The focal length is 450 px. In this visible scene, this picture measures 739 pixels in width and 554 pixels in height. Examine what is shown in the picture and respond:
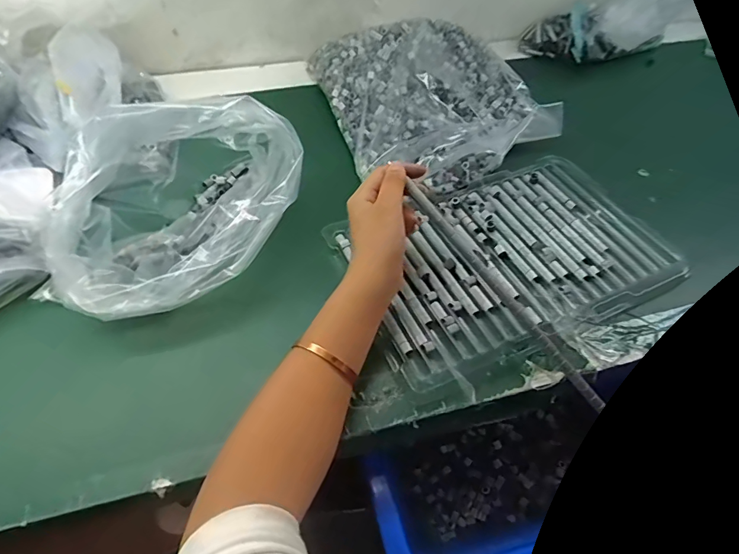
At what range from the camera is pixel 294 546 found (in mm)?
259

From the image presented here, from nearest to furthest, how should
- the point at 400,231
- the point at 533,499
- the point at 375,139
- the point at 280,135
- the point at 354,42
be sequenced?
the point at 400,231, the point at 280,135, the point at 533,499, the point at 375,139, the point at 354,42

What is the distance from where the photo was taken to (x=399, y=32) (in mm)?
610

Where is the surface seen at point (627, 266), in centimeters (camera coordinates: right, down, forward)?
(25.3, -1.0, 43.9)

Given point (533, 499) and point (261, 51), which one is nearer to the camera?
point (533, 499)

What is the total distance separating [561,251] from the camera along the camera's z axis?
44.9 centimetres

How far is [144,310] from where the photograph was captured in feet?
1.211

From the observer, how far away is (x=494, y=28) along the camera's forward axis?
3.420 feet

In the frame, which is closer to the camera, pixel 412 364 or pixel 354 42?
pixel 412 364

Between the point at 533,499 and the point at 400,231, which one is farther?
the point at 533,499

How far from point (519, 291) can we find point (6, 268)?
1.480ft

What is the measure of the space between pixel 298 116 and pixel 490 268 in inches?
13.39

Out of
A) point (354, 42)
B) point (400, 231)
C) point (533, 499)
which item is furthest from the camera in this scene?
point (354, 42)

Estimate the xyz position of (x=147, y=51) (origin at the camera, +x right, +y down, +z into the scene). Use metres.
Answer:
(-0.310, -0.315, 0.626)

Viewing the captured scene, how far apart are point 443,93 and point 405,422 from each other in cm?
42.4

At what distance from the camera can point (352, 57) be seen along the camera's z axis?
58.8cm

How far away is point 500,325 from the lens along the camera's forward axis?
0.397m

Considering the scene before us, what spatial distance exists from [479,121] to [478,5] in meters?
0.533

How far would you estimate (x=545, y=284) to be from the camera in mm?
424

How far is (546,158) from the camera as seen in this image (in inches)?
21.36

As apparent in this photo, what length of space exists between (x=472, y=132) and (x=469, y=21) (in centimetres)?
62.3

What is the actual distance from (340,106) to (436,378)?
0.368 m

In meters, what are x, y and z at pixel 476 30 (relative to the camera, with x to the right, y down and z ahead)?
(0.245, -0.566, 1.030)
